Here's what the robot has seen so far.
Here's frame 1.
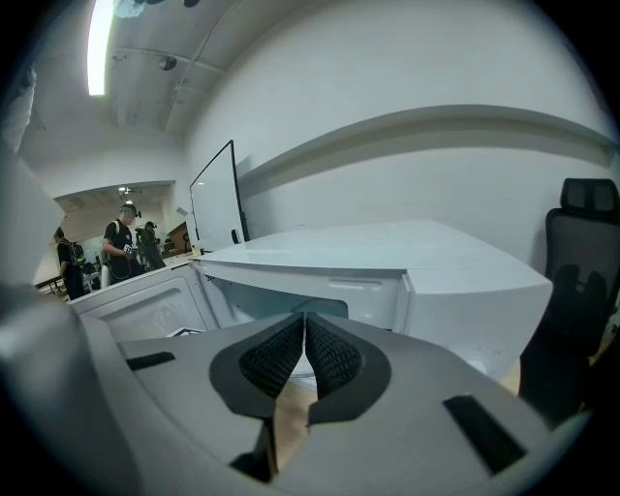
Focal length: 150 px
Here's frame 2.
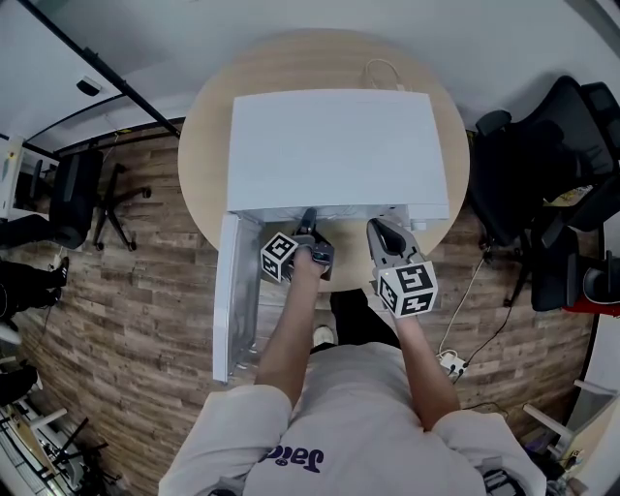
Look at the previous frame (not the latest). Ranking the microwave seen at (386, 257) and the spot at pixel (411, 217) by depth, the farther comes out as the spot at pixel (411, 217).
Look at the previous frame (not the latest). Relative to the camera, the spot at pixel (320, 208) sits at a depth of 94 centimeters.
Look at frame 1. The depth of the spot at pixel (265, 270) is 15 centimeters.
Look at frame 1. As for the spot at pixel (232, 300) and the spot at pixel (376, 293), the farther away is the spot at pixel (232, 300).
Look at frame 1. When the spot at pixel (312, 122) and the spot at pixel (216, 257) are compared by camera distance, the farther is the spot at pixel (312, 122).
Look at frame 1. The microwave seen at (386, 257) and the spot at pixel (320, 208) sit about 86 centimeters from each other.
